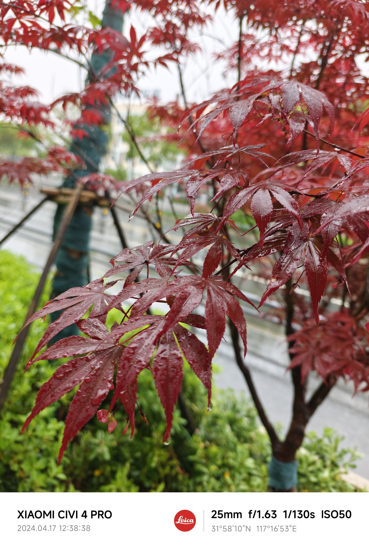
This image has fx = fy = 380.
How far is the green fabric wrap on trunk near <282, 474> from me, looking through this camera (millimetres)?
1102 mm.
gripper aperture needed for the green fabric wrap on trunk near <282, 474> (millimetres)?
84 mm.
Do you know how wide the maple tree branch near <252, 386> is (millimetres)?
17 mm.
